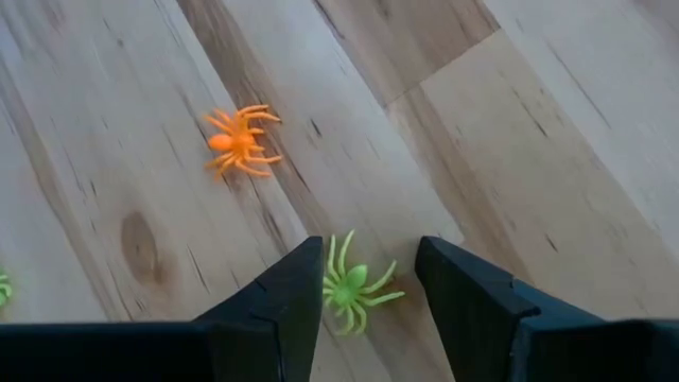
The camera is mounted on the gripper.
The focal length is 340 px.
**Question:** What depth does the camera see the orange spider at (x=239, y=140) at? No need to be exact. Don't use digits.
**Answer:** four inches

**Question:** I need the actual distance from the orange spider at (x=239, y=140) to the green spider at (x=355, y=287), not the on-screen one. No need to be exact. Don't use digits.
**Answer:** two inches

**Question:** Any idea how far the spot at pixel (x=363, y=314) is from the spot at pixel (x=183, y=32)? No need to be exact. Don't use digits.
**Answer:** four inches

**Question:** Which one is less deep in the scene, the spot at pixel (x=571, y=264) or the spot at pixel (x=117, y=265)?
**Answer:** the spot at pixel (x=571, y=264)

